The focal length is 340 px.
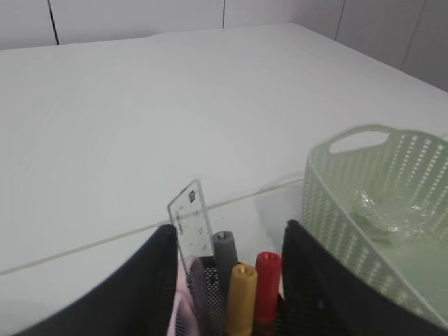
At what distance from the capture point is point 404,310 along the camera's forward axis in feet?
0.229

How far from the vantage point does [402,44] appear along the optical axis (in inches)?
46.88

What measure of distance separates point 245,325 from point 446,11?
4.062 ft

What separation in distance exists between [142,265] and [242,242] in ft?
0.847

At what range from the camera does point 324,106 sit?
57.9 centimetres

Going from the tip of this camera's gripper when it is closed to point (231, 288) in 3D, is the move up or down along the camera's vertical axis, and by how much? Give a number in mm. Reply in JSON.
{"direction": "down", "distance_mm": 31}

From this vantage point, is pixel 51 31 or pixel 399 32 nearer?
pixel 51 31

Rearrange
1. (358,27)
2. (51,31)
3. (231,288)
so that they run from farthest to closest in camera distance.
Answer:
1. (358,27)
2. (51,31)
3. (231,288)

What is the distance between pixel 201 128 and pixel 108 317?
44.0 cm

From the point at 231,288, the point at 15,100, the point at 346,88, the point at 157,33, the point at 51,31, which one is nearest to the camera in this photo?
the point at 231,288

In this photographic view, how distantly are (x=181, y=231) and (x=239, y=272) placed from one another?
33 millimetres

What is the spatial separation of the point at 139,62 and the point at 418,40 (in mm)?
974

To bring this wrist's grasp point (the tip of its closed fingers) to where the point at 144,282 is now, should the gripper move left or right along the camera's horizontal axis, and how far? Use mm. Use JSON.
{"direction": "left", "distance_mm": 21}

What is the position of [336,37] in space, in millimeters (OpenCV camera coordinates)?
(345, -365, 1063)

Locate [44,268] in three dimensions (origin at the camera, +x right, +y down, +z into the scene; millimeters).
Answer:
(-158, 98, 304)

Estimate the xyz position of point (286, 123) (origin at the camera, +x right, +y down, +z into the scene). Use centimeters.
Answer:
(9.4, -5.1, 52.6)

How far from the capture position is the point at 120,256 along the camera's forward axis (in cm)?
31.8

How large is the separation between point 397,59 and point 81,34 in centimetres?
103.4

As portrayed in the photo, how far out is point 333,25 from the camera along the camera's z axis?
1034mm

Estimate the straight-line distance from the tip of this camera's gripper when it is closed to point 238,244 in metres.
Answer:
0.222

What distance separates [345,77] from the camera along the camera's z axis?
0.680 m

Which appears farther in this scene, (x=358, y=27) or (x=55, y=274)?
(x=358, y=27)

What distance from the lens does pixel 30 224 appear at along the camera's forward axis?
342 millimetres

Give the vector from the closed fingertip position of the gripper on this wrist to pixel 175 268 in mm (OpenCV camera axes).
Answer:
(-18, 5, -7)

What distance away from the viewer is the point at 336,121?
0.540 meters

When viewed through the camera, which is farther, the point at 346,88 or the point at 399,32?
the point at 399,32

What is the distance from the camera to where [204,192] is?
15.48 inches
